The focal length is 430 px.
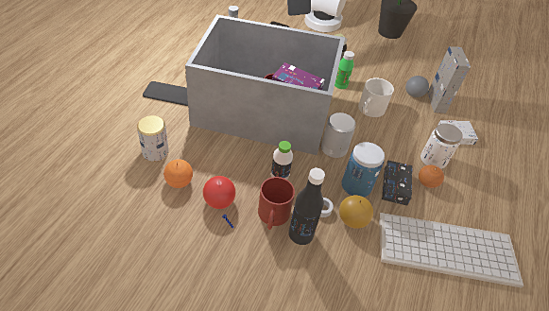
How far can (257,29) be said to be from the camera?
1.25 metres

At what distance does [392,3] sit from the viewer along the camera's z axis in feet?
5.20

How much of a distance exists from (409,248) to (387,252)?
5.5 centimetres

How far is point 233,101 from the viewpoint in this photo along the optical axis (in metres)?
1.14

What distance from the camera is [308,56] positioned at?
4.195ft

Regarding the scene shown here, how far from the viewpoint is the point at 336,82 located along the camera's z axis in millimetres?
1409

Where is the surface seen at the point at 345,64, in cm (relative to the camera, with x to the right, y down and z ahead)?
(21.7, -28.2, 135.0)

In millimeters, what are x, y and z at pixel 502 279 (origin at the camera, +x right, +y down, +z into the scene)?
(495, 270, 1009)

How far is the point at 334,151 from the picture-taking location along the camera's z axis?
1.19m

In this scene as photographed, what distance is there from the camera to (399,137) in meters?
1.29

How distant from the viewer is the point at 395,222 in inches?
42.31

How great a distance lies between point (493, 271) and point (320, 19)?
1.03 metres

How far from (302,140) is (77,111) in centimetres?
68.3

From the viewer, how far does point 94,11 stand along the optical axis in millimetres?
1606

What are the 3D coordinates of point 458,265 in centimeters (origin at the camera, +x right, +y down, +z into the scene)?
(40.8, 24.4, 101.7)
